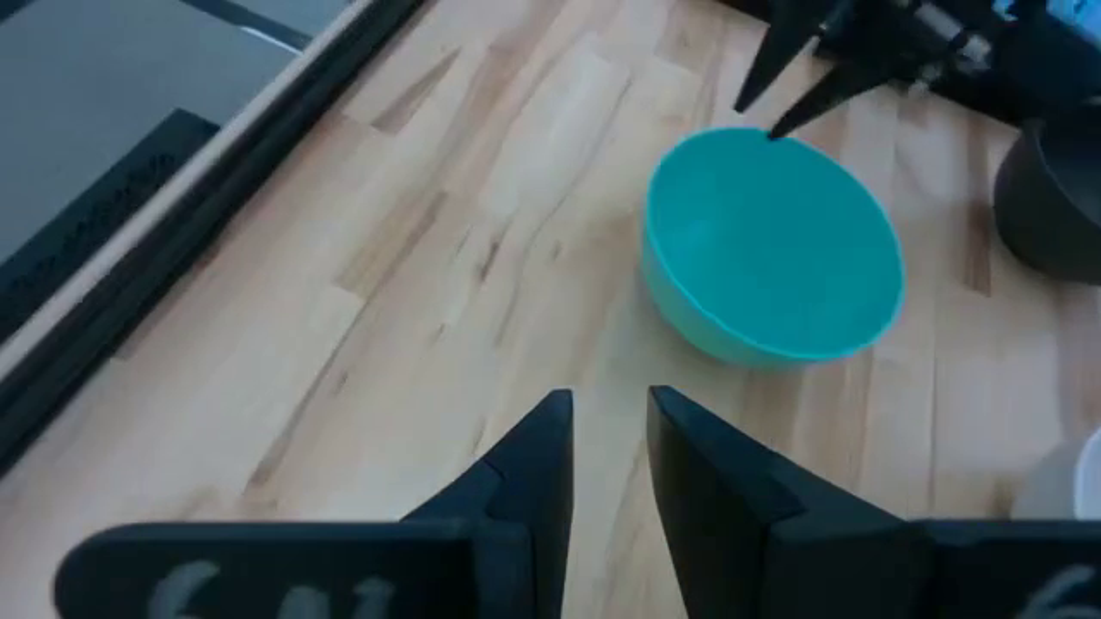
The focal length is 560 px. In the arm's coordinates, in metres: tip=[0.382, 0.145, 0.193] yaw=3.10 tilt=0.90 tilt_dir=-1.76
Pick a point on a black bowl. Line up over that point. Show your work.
Black bowl: pixel (1050, 189)
Where the gripper would land: (508, 553)
Error right in the image ≈ 0.359 m
Error up in the image ≈ 0.229 m
Image right, in the arm's axes = (cos(yaw), sin(yaw)) = (cos(3.10), sin(3.10)) = (-0.999, 0.042)
Image up, in the arm's axes = (-sin(yaw), cos(yaw)) = (-0.042, -0.999)
Move = error right * image right + error up * image up = 0.359 * (-0.999, 0.042) + 0.229 * (-0.042, -0.999) = (-0.368, -0.214) m
Target = tip + move = (0.382, 0.145) + (-0.368, -0.214) = (0.014, -0.069) m
Length of the move = sqrt((-0.368)^2 + (-0.214)^2) = 0.426 m
Lined up before moving (within 0.02 m)? 0.426 >= 0.02, so no
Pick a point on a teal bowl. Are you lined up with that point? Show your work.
Teal bowl: pixel (775, 272)
Where the gripper would land: (508, 553)
Error right in the image ≈ 0.166 m
Error up in the image ≈ 0.171 m
Image right, in the arm's axes = (cos(yaw), sin(yaw)) = (cos(3.10), sin(3.10)) = (-0.999, 0.042)
Image up, in the arm's axes = (-sin(yaw), cos(yaw)) = (-0.042, -0.999)
Move = error right * image right + error up * image up = 0.166 * (-0.999, 0.042) + 0.171 * (-0.042, -0.999) = (-0.173, -0.164) m
Target = tip + move = (0.382, 0.145) + (-0.173, -0.164) = (0.209, -0.019) m
Length of the move = sqrt((-0.173)^2 + (-0.164)^2) = 0.238 m
Lined up (within 0.02 m)? 0.238 >= 0.02, so no
